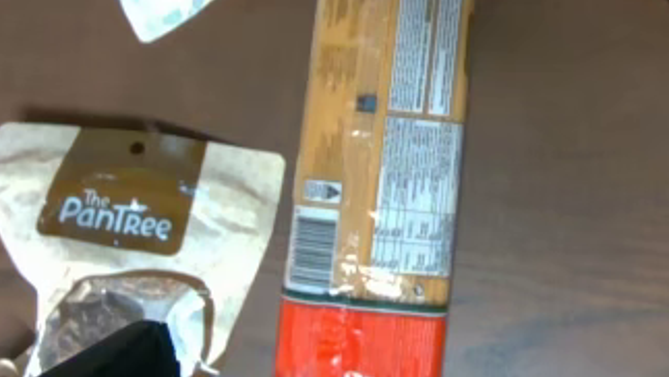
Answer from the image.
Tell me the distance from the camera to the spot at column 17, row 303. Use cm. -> Maybe 42.0 cm.
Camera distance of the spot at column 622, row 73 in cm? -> 35.5 cm from the camera.
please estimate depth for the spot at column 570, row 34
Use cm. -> The depth is 36.0 cm.
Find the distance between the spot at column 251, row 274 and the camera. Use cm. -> It's about 38.9 cm away.
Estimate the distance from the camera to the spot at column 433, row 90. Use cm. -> The depth is 34.8 cm.
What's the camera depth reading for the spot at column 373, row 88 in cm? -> It's about 35.2 cm away.
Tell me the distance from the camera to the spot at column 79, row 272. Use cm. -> The spot at column 79, row 272 sits about 36.4 cm away.
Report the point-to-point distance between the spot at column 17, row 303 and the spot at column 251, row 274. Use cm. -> Around 13.6 cm, point to point.
